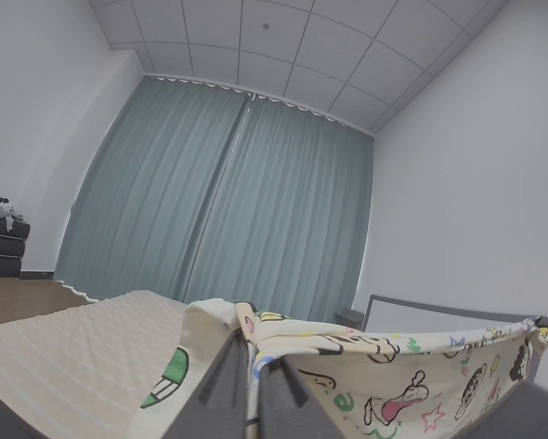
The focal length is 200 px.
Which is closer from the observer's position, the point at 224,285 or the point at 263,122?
the point at 224,285

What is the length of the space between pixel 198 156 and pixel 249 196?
71.0cm

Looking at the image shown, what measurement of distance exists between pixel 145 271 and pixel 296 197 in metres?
1.68

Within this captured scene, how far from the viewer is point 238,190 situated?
195.9 cm

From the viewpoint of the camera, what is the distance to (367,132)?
251.0cm

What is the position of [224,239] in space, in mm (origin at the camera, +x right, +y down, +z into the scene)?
(-468, 189, 1817)

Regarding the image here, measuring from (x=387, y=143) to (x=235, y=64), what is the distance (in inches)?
80.46

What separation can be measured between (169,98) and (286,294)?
2.70 metres

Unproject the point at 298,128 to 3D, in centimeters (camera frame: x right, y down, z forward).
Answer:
(30.9, -112.0, 231.0)

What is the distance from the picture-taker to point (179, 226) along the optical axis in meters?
1.74

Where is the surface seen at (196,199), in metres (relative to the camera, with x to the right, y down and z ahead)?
(-0.757, -0.209, 1.842)

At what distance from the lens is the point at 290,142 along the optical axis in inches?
87.85

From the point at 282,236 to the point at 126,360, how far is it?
1638 mm

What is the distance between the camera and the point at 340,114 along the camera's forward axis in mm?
2378

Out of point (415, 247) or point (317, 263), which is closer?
point (415, 247)

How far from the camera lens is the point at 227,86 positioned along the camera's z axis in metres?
2.24

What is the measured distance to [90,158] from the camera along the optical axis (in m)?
1.63

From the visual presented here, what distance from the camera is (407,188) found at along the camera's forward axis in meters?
1.72

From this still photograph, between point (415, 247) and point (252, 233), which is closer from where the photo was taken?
point (415, 247)

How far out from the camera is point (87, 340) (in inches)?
16.26

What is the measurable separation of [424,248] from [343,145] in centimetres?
159.0
